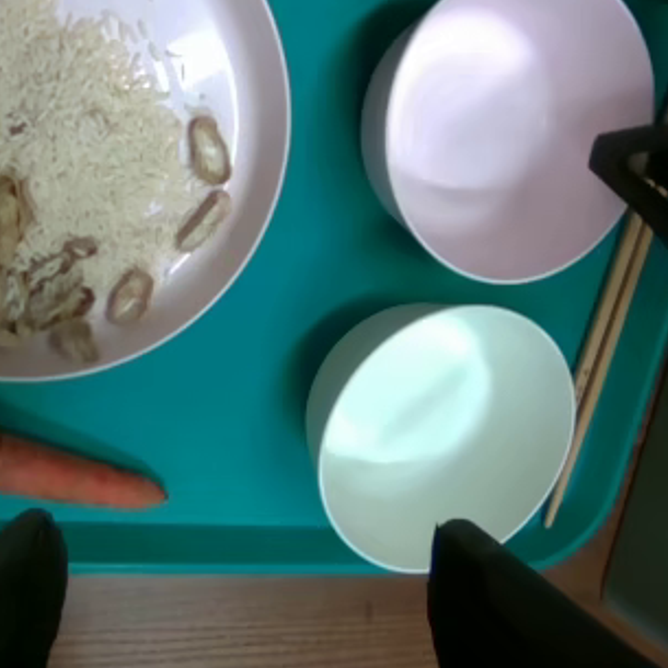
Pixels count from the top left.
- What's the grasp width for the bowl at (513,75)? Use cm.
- 11.3 cm.
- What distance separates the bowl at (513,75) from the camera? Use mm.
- 298 mm.
